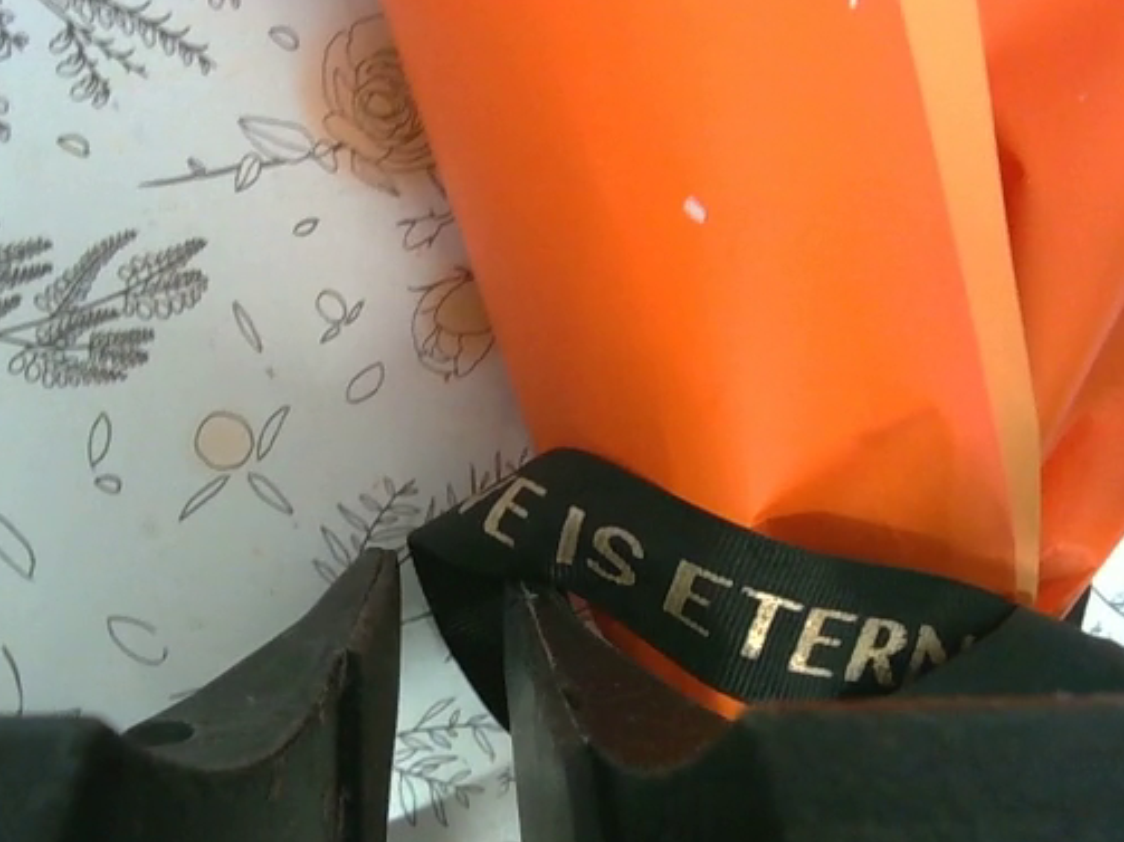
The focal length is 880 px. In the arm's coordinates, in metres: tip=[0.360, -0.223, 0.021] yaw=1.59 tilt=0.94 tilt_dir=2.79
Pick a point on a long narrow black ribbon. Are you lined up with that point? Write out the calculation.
Long narrow black ribbon: pixel (740, 617)
Spot straight below the gripper: (447, 572)
Offset right in the picture: about 0.021 m
Offset up in the picture: about -0.001 m
Picture right, in the arm's axes = (cos(yaw), sin(yaw)) = (cos(1.59), sin(1.59)) = (-0.019, 1.000)
Picture up, in the arm's axes = (-sin(yaw), cos(yaw)) = (-1.000, -0.019)
Move = offset right * picture right + offset up * picture up = 0.021 * (-0.019, 1.000) + (-0.001) * (-1.000, -0.019) = (0.001, 0.021) m
Goal = tip + move = (0.360, -0.223) + (0.001, 0.021) = (0.361, -0.202) m
Length of the move = sqrt(0.001^2 + 0.021^2) = 0.021 m
Lined up (within 0.02 m)? 0.021 >= 0.02, so no
